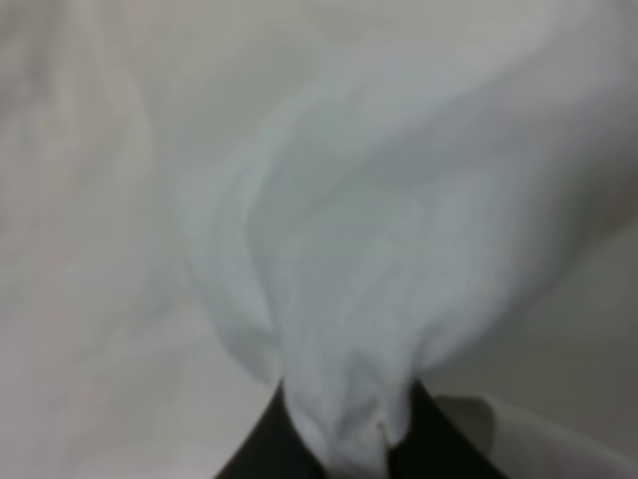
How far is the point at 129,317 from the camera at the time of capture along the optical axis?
18.7cm

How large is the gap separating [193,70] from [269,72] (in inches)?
0.93

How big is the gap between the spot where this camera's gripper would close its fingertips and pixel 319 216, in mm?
88

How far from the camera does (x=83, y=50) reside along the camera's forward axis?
17.5 cm

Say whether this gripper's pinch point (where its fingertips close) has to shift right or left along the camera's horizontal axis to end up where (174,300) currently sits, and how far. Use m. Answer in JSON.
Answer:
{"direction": "left", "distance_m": 0.050}

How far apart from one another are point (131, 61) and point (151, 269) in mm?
63

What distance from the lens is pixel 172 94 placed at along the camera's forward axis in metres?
0.19

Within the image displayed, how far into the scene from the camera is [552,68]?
0.20 meters

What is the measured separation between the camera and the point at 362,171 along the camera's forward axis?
0.20 meters

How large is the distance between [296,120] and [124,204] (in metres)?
0.06

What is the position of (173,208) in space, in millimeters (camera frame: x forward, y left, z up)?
(194, 46, 11)

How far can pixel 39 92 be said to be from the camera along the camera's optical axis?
0.573 ft

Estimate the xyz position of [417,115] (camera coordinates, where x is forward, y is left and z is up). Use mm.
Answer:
(196, -33, 42)

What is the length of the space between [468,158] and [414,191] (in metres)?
0.02

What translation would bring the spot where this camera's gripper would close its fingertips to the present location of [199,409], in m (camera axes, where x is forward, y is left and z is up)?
(0.070, 0.041, -0.022)

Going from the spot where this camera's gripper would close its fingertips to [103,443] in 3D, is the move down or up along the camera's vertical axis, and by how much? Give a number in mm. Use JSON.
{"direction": "down", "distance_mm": 31}

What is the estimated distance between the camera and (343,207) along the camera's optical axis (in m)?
0.20

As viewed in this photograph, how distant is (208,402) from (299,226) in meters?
0.06

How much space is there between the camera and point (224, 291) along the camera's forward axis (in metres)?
0.20

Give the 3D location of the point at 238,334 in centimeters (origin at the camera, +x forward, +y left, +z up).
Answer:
(19.4, 2.5, -3.0)

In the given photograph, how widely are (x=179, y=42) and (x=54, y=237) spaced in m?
0.07

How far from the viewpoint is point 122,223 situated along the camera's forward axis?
0.614ft
